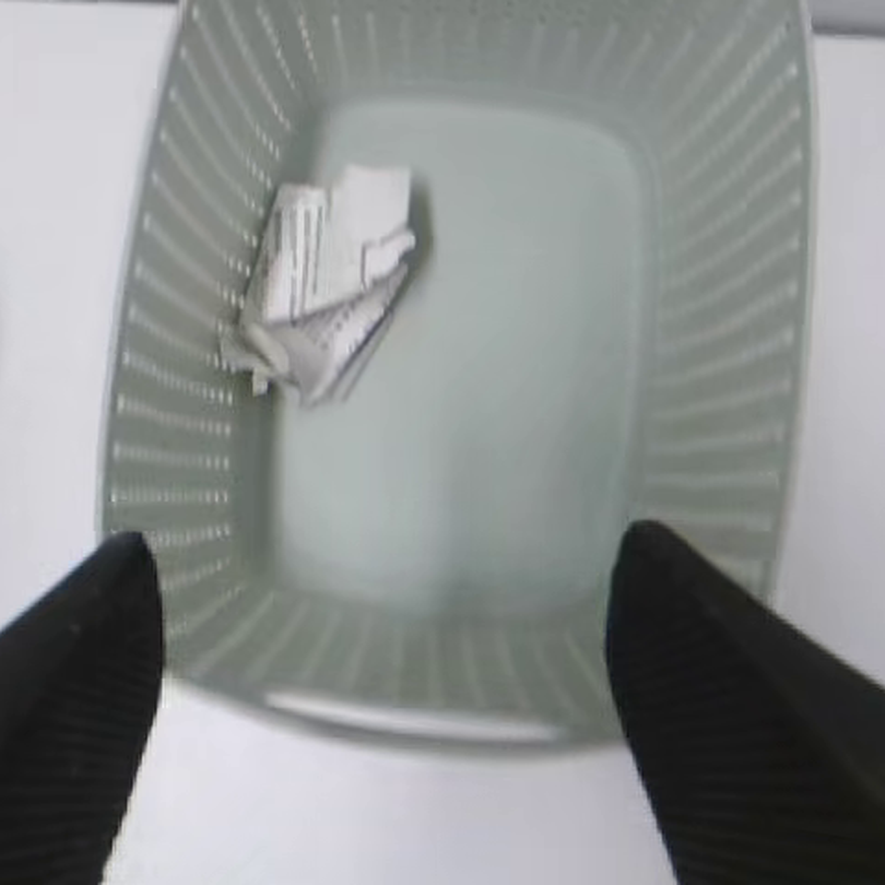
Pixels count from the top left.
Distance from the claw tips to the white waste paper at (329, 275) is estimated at 17 cm.
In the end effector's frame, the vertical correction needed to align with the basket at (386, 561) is 8 cm down.
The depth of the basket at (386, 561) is 28 cm.
